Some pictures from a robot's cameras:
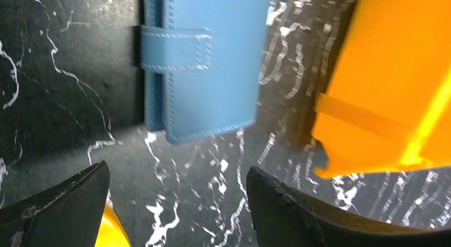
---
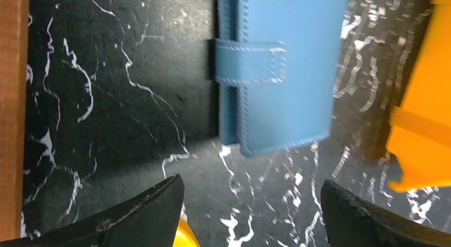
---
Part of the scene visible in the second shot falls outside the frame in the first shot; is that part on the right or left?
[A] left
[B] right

A

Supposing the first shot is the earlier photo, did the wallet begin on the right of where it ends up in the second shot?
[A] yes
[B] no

B

